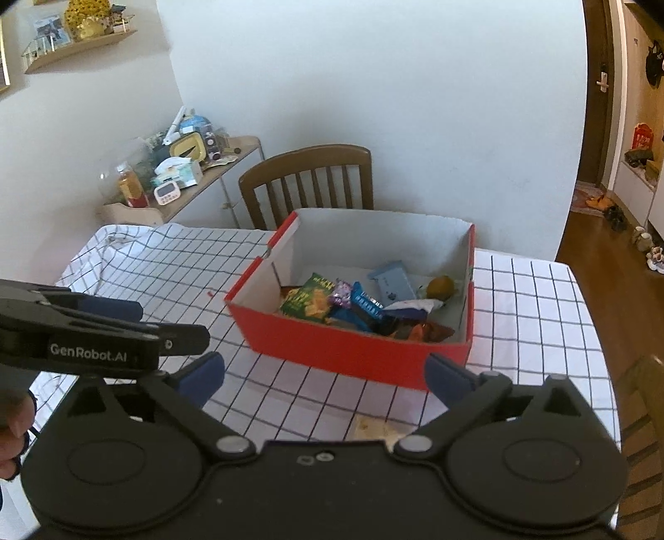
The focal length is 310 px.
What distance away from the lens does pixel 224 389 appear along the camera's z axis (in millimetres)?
375

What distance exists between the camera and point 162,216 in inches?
29.85

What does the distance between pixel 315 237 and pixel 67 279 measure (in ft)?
2.35

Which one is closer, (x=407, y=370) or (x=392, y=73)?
(x=407, y=370)

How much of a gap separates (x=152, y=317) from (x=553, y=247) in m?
1.44

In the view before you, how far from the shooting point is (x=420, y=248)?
45.1 centimetres

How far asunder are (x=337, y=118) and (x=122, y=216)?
0.82 metres

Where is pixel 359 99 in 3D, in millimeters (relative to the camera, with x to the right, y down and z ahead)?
(99, -605, 980)

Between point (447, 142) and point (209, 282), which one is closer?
point (209, 282)

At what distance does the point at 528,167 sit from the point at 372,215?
2.879 feet

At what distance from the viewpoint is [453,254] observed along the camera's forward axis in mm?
434

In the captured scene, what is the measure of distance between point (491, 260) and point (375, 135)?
0.75 metres

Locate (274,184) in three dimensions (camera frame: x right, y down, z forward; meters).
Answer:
(-0.199, -0.299, 1.039)

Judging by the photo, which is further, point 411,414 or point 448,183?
point 448,183

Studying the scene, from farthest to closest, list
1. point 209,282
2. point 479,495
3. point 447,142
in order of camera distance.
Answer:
point 447,142 > point 209,282 > point 479,495

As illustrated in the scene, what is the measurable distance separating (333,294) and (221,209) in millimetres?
775

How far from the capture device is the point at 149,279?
601 mm

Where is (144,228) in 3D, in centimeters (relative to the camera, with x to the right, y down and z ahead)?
(-53.2, -12.3, 76.3)

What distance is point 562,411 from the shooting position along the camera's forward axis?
6.3 cm

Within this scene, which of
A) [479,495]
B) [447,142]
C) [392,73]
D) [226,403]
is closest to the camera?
[479,495]

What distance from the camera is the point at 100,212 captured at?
2.684ft

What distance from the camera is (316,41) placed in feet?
2.84

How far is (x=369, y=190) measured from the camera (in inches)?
41.56
